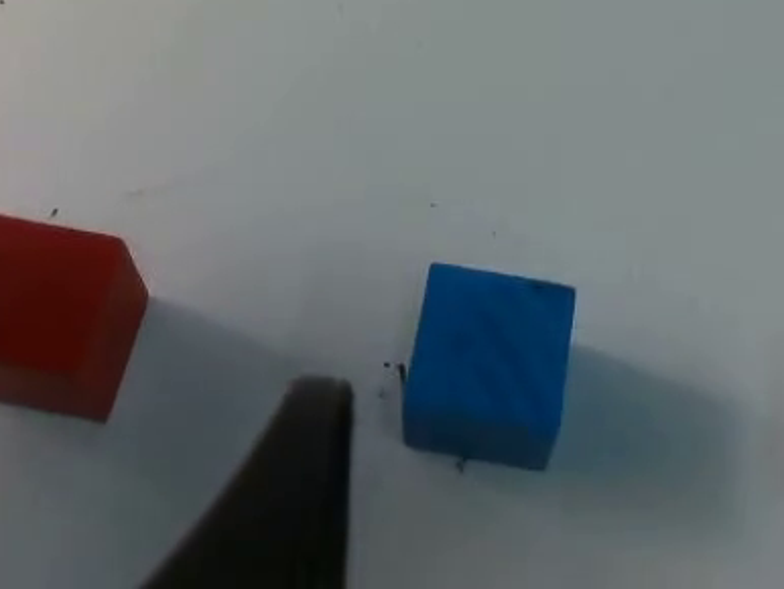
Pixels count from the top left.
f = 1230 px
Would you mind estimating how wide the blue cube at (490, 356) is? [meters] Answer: My estimate is 0.048 meters.
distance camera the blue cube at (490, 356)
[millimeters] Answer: Around 391 millimeters.
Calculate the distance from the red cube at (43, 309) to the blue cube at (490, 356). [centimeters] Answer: 14.5 centimeters
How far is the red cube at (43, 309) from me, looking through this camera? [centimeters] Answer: Somewhere near 40.1 centimeters.
